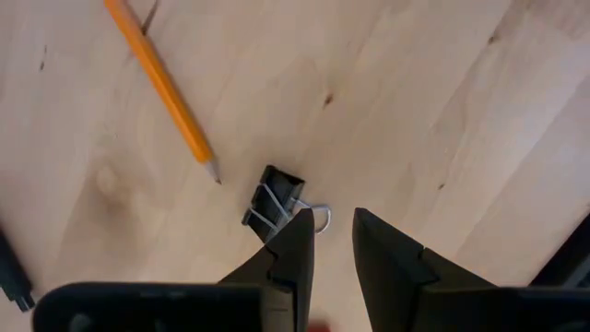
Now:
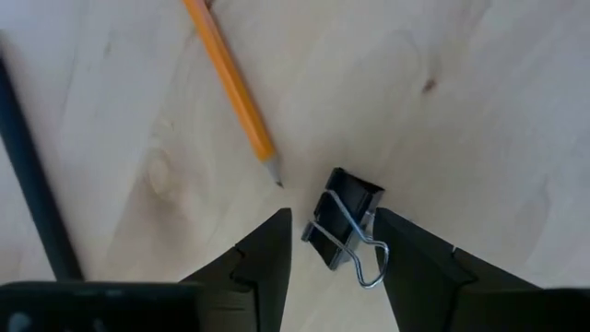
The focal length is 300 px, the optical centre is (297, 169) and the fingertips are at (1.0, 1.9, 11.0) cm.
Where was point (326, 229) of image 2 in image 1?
[262, 214]
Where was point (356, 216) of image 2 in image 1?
[283, 202]
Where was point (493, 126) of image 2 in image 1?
[375, 127]
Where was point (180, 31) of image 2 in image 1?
[118, 53]
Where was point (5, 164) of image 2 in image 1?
out of view
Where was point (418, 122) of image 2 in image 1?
[323, 127]
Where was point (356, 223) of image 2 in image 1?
[283, 207]
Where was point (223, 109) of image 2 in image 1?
[164, 120]
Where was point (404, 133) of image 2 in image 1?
[314, 136]
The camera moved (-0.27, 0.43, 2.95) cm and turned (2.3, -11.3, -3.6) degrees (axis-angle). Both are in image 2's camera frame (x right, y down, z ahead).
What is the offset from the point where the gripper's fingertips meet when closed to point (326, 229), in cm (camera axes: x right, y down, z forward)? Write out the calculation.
In image 1: (262, 214)
Lens distortion: small
Without the rotation = (262, 214) rotated by (-2.3, 11.3, 3.6) degrees = (318, 226)
Parallax in x = 318 − 326 = -8 px, too small to triangulate
Depth by eye ≈ 11.7 cm
Right of the camera = (x − centre x) × depth ÷ focal length = (326 − 297) × 11.7 ÷ 300 = 1.1 cm
Down from the camera = (y − centre y) × depth ÷ focal length = (229 − 169) × 11.7 ÷ 300 = 2.3 cm
Offset = (right, down, depth) − fingertips = (1.1, 2.3, 11.7) − (1.0, 1.9, 11.0) = (0.1, 0.4, 0.7) cm
Is that point where the fingertips would close? maybe
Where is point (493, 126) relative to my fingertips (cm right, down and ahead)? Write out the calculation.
In image 1: (375, 127)
Lens distortion: small
Without the rotation = (375, 127) rotated by (-2.3, 11.3, 3.6) degrees = (444, 144)
Parallax in x = 444 − 493 = -49 px
Pixels from centre = 444 − 297 = 147 px
Depth = (focal length × move right − pixels from centre × move ahead) ÷ parallax = (300 × (-0.27) − 147 × 2.95) ÷ (-49) = (-81 − 433.65) ÷ (-49) = -514.65 ÷ (-49) = 10.5 cm
Right of the camera = (x − centre x) × depth ÷ focal length = (493 − 297) × 10.5 ÷ 300 = 6.9 cm
Down from the camera = (y − centre y) × depth ÷ focal length = (126 − 169) × 10.5 ÷ 300 = -1.5 cm
Offset = (right, down, depth) − fingertips = (6.9, -1.5, 10.5) − (1.0, 1.9, 11.0) = (5.9, -3.4, -0.5) cm
Is that point where the fingertips would close? no
